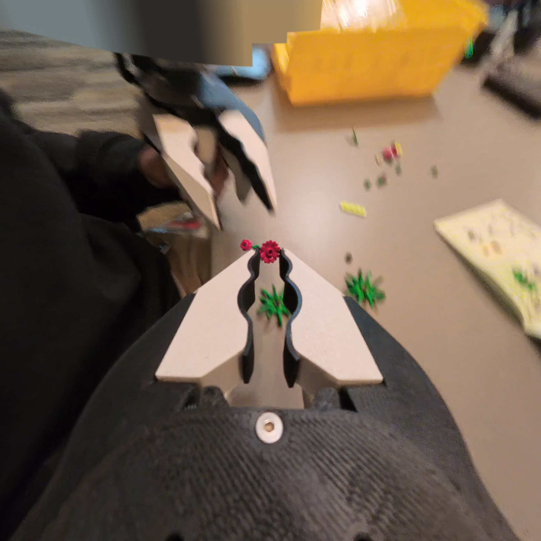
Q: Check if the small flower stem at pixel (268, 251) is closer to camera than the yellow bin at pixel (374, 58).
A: Yes.
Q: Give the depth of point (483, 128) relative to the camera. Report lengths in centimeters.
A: About 36.2 cm.
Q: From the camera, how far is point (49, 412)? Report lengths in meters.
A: About 0.141 m.
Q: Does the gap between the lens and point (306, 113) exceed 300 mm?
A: Yes.
